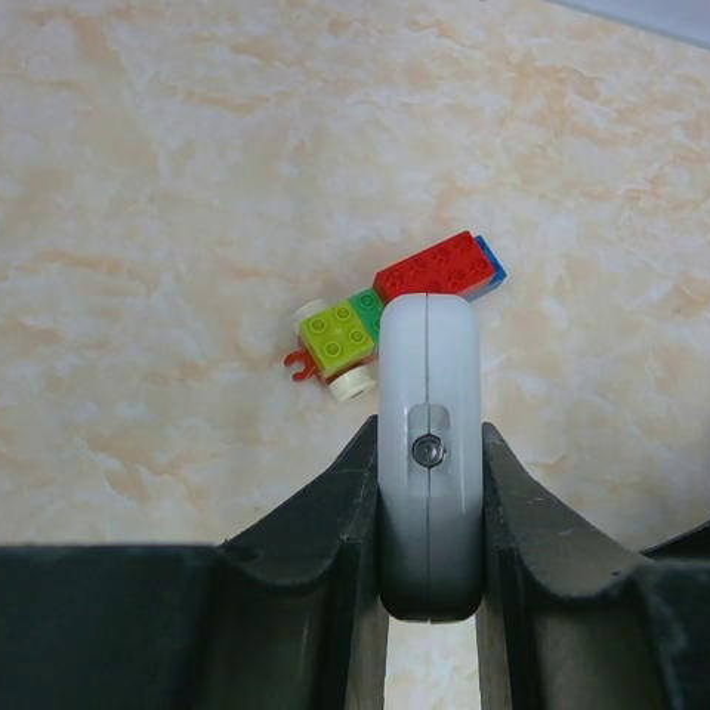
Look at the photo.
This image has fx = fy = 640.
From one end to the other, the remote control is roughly 53mm.
